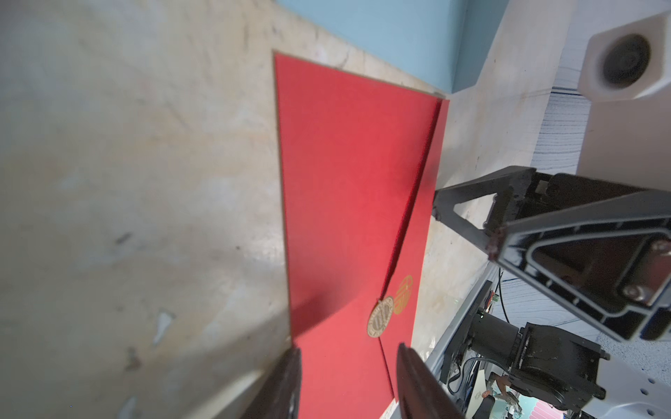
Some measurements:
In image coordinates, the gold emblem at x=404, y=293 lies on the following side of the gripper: right.
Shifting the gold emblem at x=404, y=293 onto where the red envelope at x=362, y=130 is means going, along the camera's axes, 3.3 centimeters to the left, 7.5 centimeters up and 7.0 centimeters back.
